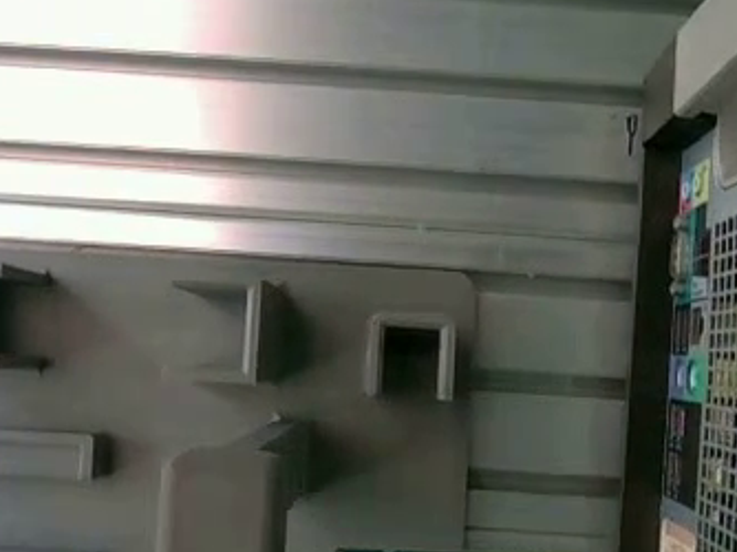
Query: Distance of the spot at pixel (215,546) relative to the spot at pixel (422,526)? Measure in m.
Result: 0.152 m
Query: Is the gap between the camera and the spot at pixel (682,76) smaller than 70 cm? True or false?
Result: true
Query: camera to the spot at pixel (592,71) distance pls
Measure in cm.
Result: 36.0 cm
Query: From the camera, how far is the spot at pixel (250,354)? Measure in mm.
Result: 309 mm
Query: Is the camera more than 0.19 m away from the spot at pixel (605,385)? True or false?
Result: true
